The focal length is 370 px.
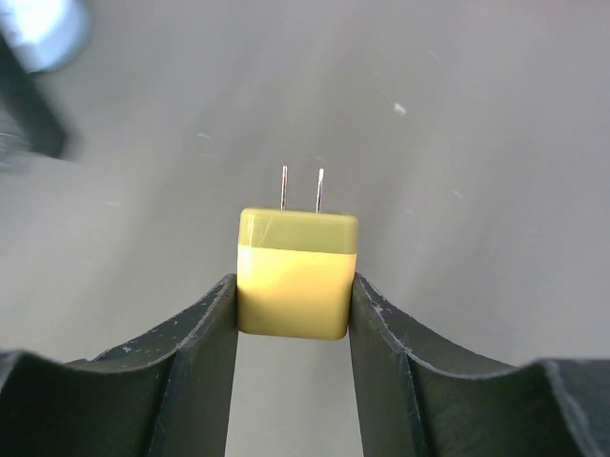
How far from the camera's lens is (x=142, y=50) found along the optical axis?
1.147 feet

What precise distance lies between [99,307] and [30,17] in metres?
0.283

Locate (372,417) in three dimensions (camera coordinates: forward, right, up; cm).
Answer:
(9.9, 1.8, -5.0)

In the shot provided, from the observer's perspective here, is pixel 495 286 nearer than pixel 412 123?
Yes

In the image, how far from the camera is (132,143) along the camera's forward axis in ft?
1.063

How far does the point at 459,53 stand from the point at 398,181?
0.115m

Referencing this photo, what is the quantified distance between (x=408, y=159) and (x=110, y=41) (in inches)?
12.26

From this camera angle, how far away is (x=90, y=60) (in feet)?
1.182

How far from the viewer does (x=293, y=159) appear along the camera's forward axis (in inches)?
11.37

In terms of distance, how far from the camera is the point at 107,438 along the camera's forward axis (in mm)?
51

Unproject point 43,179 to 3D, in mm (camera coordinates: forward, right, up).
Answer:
(334, -236, 47)

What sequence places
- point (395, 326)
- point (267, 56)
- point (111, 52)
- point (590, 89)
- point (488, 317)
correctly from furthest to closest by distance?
1. point (111, 52)
2. point (267, 56)
3. point (590, 89)
4. point (488, 317)
5. point (395, 326)

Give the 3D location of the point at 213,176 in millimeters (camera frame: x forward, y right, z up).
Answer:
(299, -74, 44)

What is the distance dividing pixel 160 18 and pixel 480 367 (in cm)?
40.7

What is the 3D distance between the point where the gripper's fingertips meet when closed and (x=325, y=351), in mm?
117

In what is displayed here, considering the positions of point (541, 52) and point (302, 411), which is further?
point (541, 52)

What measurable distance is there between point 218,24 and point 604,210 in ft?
1.115

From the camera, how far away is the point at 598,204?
0.781ft

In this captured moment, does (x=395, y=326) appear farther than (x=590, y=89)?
No

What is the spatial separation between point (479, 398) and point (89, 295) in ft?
1.035

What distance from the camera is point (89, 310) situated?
290mm

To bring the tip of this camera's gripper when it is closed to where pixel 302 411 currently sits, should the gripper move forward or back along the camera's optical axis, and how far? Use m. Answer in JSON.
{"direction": "forward", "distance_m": 0.092}

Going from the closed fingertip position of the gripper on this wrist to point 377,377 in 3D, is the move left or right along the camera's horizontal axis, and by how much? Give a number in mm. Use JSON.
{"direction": "right", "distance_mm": 22}

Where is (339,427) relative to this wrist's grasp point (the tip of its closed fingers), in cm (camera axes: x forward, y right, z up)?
(8.5, 2.6, -10.4)

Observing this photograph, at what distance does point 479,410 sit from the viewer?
0.156 feet

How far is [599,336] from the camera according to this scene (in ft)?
0.719

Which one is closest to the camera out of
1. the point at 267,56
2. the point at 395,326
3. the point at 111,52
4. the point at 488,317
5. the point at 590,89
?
the point at 395,326
